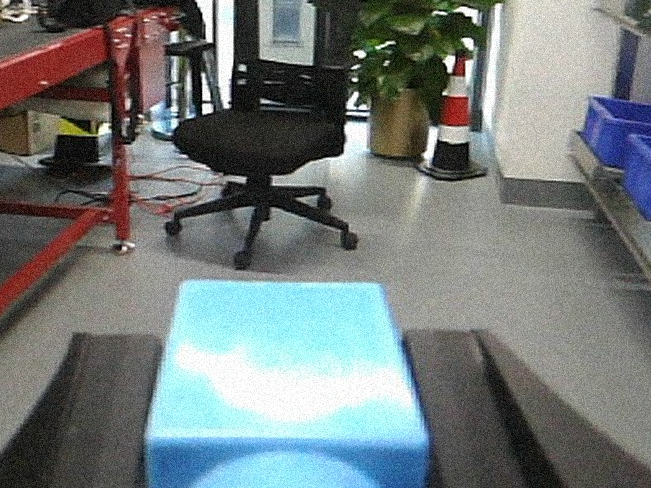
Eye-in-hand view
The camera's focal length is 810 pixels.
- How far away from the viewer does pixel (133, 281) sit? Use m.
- 2.4 metres
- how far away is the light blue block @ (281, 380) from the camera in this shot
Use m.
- 0.1 metres
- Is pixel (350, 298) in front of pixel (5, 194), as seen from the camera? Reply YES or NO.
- YES
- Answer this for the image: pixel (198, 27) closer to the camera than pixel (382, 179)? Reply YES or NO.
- YES
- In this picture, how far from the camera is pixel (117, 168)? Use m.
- 2.5 metres
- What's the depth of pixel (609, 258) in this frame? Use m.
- 2.7 metres
